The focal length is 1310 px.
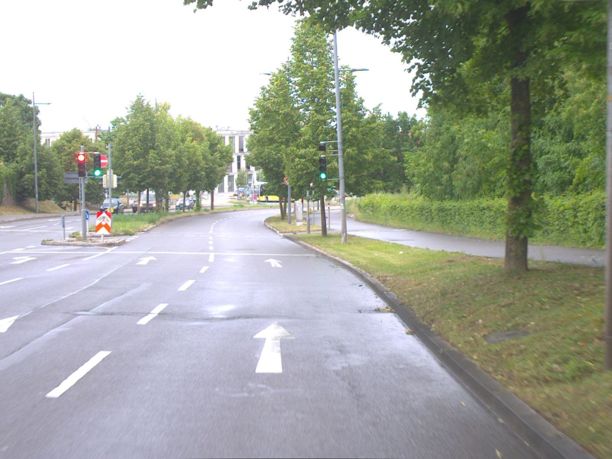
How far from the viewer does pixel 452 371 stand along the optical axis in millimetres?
12186

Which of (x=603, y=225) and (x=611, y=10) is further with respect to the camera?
(x=603, y=225)

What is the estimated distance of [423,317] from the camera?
1647cm

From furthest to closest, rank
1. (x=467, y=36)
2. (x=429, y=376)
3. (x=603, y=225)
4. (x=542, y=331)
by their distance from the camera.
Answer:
(x=603, y=225), (x=467, y=36), (x=542, y=331), (x=429, y=376)

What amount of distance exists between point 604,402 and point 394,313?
31.9ft

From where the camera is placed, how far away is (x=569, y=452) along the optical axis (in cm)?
777

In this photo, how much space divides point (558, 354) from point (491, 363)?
1.96 ft

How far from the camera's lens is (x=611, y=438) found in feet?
25.2

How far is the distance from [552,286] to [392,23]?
201 inches

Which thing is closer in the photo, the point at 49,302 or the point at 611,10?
the point at 611,10

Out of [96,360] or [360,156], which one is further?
[360,156]

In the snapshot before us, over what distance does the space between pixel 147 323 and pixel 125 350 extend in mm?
3003

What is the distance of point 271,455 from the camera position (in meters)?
8.03

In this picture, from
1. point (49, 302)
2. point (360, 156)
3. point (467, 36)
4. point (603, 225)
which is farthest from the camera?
point (360, 156)

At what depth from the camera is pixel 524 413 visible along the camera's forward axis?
29.9 feet

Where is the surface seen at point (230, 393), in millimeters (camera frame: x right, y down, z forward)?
(-615, 1331, 10721)

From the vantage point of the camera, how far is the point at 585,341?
11.4 metres

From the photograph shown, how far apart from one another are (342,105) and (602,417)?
45.2m

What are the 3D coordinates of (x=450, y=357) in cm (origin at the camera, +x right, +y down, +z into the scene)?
(140, 123, 1275)

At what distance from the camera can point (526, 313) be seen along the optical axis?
13578 millimetres

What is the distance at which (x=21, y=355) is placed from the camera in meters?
12.7

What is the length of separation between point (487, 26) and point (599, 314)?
481 cm

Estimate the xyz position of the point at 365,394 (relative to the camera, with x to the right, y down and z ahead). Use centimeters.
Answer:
(48, 134, 1070)
